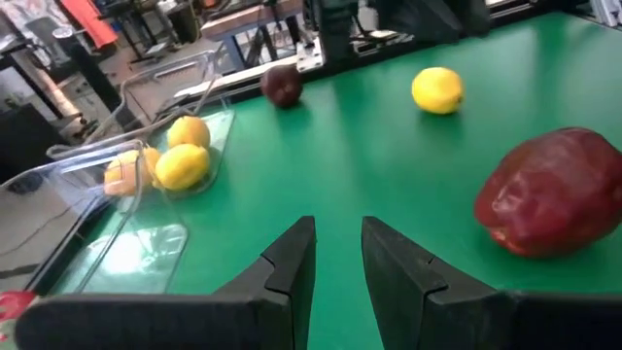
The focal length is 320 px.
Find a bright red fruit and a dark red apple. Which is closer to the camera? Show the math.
Bright red fruit: at (549, 197), depth ≈ 18.3 cm
Dark red apple: at (282, 79), depth ≈ 48.3 cm
Comparison: 18.3 < 48.3
Closer to the camera: bright red fruit
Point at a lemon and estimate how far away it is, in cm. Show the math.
Location: (437, 83)
Opposite edges: (412, 90), (462, 90)
Size in pixels = 462 - 412 = 50 px
True size ≈ 5.5 cm
Distance = focal length · true size / size in pixels = 320 · 5.5 / 50 = 35.2 cm
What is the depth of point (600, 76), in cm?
34.7
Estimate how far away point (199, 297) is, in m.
0.036
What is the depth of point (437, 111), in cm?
36.9
